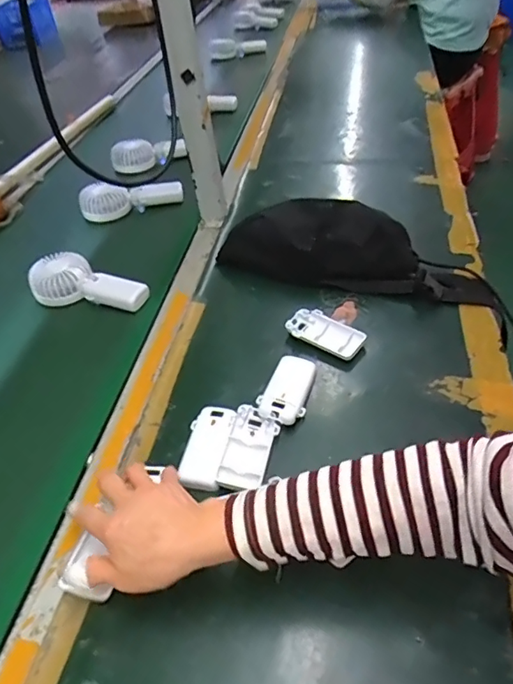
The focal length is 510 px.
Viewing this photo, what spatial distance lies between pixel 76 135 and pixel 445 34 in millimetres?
1900

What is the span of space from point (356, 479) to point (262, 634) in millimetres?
142

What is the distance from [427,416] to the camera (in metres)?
0.537

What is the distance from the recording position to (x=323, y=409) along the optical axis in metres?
0.554

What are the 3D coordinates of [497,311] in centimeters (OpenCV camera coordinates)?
(31.1, -3.9, 65.3)

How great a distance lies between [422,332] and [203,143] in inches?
17.48

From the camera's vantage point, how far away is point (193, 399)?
1.915ft

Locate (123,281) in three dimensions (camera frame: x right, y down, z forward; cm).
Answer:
(-19.2, -8.8, 73.1)

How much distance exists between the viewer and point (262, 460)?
50.2 centimetres

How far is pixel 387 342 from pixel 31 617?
1.505ft

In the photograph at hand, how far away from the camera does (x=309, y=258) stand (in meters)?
0.717

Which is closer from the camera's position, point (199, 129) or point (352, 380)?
point (352, 380)

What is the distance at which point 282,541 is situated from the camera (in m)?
0.351

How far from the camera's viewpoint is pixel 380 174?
970 millimetres

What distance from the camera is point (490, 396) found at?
54.6 cm

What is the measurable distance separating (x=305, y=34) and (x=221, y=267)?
1.890 meters

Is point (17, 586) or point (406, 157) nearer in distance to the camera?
point (17, 586)

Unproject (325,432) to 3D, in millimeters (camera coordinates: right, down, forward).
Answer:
(74, 96, 538)

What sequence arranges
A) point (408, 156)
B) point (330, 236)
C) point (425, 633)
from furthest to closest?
point (408, 156), point (330, 236), point (425, 633)

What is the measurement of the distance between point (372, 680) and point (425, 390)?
0.965 ft

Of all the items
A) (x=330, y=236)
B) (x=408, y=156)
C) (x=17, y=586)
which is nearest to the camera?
(x=17, y=586)

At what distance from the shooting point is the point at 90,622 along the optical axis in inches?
16.19

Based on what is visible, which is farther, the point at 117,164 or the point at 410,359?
the point at 117,164
